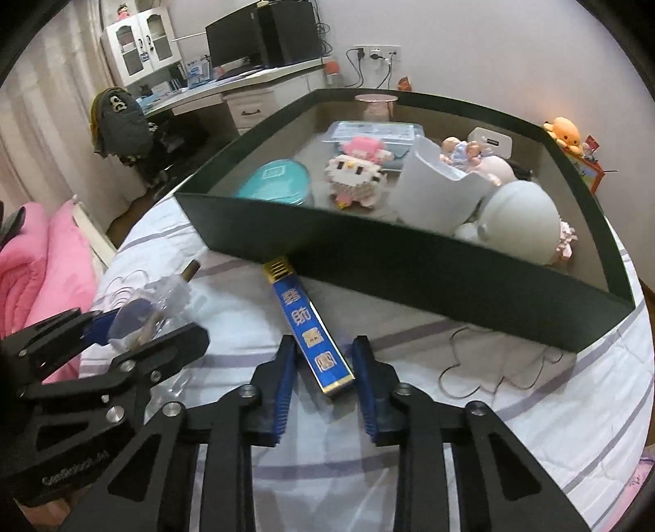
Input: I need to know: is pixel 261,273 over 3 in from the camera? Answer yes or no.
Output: yes
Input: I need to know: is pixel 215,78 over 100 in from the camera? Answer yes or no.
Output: no
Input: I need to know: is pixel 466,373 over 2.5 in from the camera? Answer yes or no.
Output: yes
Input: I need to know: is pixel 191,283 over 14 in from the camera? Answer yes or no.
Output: no
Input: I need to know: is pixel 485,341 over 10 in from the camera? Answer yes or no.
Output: no
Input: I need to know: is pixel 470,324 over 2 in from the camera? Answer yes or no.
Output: yes
